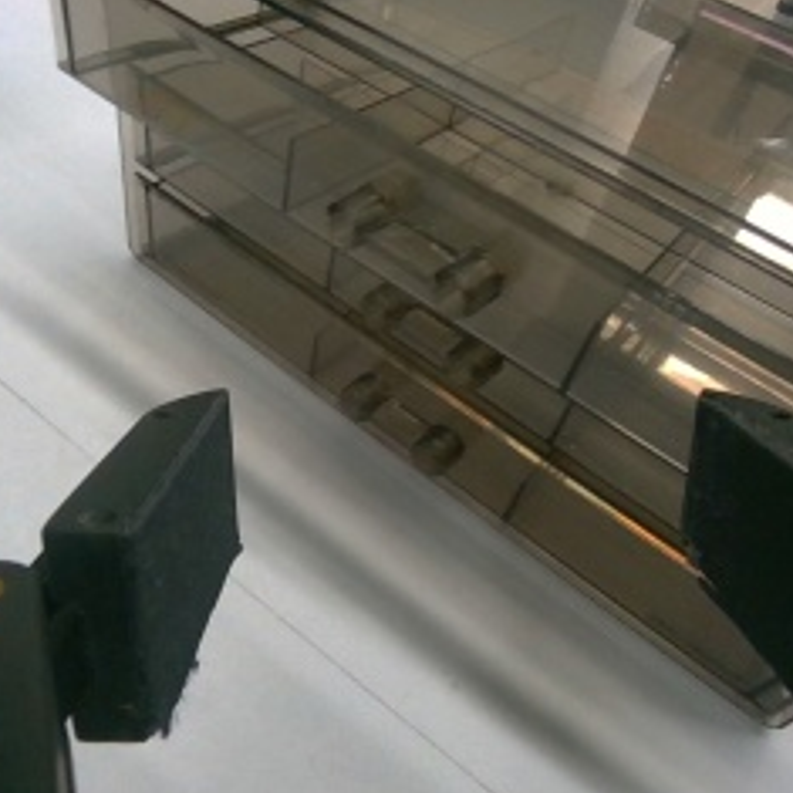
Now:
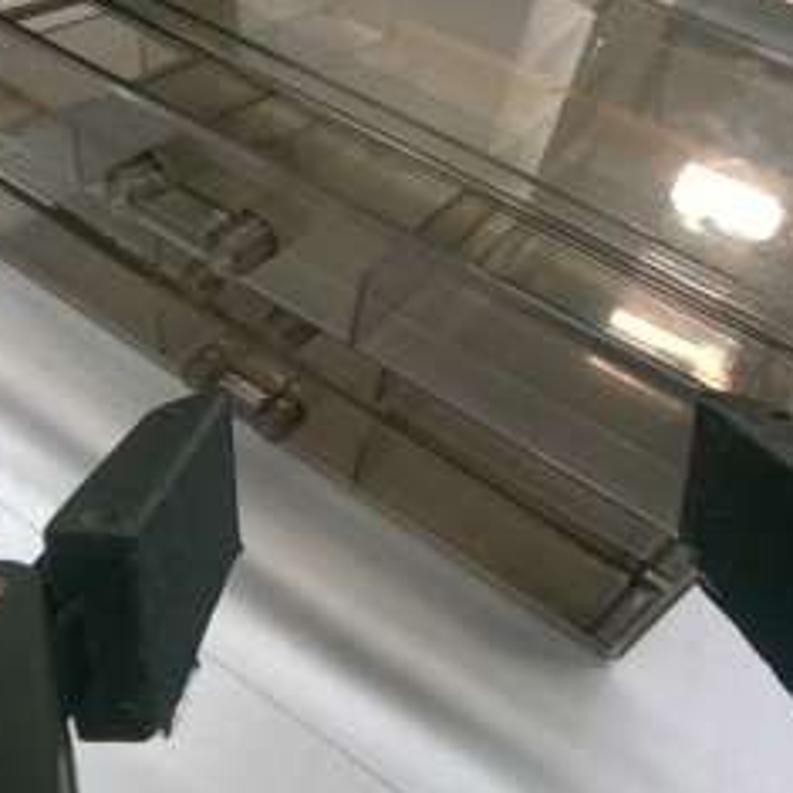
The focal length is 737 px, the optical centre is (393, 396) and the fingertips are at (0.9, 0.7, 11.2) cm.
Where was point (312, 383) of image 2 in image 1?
[474, 417]
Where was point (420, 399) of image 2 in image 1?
[597, 446]
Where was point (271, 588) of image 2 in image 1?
[423, 624]
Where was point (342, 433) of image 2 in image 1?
[501, 472]
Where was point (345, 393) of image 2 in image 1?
[509, 430]
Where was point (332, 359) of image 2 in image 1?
[509, 398]
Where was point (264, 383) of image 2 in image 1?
[424, 415]
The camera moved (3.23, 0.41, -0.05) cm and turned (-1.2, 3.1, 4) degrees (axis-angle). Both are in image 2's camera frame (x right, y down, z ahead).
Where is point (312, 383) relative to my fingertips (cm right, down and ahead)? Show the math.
Match in image 1: (474, 417)
Lens distortion: small
With the camera's turn undone = (474, 417) rotated by (1.2, -3.1, -4) degrees = (435, 397)
Disparity in x = 435 - 312 = 123 px
Pixels from centre = 435 - 393 = 42 px
Depth = (focal length · move right - pixels from centre · move ahead) / disparity = (737 · 3.23 - 42 · (-0.05)) / 123 = (2380.51 - (-2.1)) / 123 = 2382.61 / 123 = 19.4 cm
Right of the camera = (x - centre x) · depth / focal length = (312 - 393) · 19.4 / 737 = -2.1 cm
Down from the camera = (y - centre y) · depth / focal length = (383 - 396) · 19.4 / 737 = -0.3 cm
Offset = (right, down, depth) - fingertips = (-2.1, -0.3, 19.4) - (0.9, 0.7, 11.2) = (-3.0, -1.0, 8.2) cm
Between the fingers? no
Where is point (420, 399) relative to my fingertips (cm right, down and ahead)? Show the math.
Match in image 1: (597, 446)
Lens distortion: small
With the camera's turn undone = (597, 446) rotated by (1.2, -3.1, -4) degrees = (557, 417)
Disparity in x = 557 - 420 = 137 px
Pixels from centre = 557 - 393 = 164 px
Depth = (focal length · move right - pixels from centre · move ahead) / disparity = (737 · 3.23 - 164 · (-0.05)) / 137 = (2380.51 - (-8.2)) / 137 = 2388.71 / 137 = 17.4 cm
Right of the camera = (x - centre x) · depth / focal length = (420 - 393) · 17.4 / 737 = 0.6 cm
Down from the camera = (y - centre y) · depth / focal length = (399 - 396) · 17.4 / 737 = 0.1 cm
Offset = (right, down, depth) - fingertips = (0.6, 0.1, 17.4) - (0.9, 0.7, 11.2) = (-0.3, -0.6, 6.2) cm
Between the fingers? no
